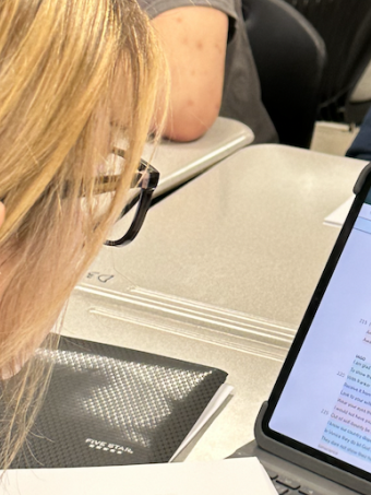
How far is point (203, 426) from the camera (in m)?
0.866
